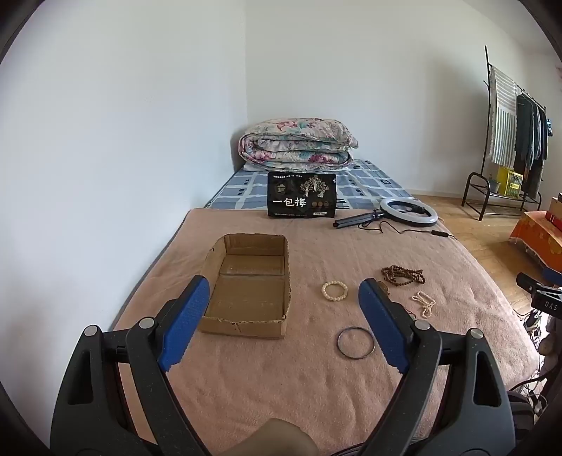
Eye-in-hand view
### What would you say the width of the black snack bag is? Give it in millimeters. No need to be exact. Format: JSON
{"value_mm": 147}

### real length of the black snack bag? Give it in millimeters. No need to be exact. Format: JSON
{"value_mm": 233}

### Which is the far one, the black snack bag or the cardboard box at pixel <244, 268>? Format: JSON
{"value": "black snack bag"}

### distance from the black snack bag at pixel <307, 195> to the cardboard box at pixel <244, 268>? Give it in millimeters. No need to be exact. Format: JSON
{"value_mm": 341}

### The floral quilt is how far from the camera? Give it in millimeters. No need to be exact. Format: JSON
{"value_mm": 1263}

